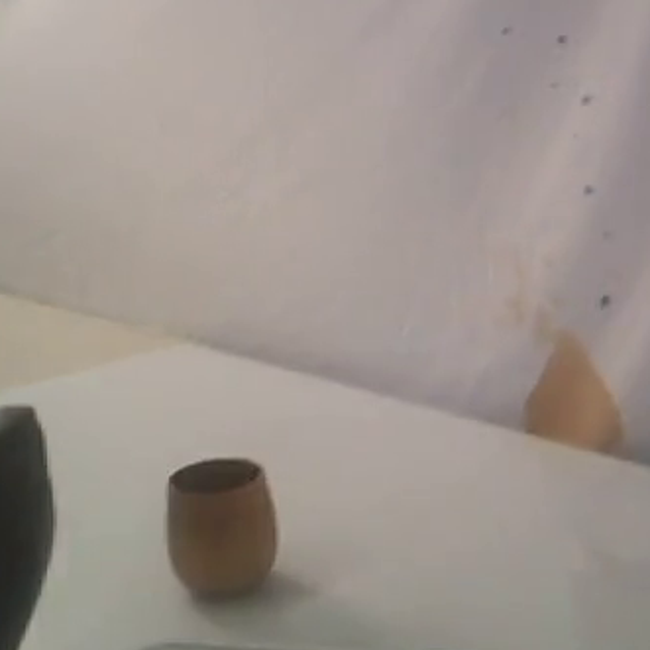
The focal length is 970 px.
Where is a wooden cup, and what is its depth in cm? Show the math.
Location: (218, 529)
Endpoints: (221, 460), (221, 595)
Size in pixels = 595 − 460 = 135 px
Actual size ≈ 9.4 cm
Depth = focal length × actual size ÷ size in pixels = 970 × 9.4 ÷ 135 = 67.5 cm
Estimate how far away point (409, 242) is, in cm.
106.1
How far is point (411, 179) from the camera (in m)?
1.044
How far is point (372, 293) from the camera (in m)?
1.112
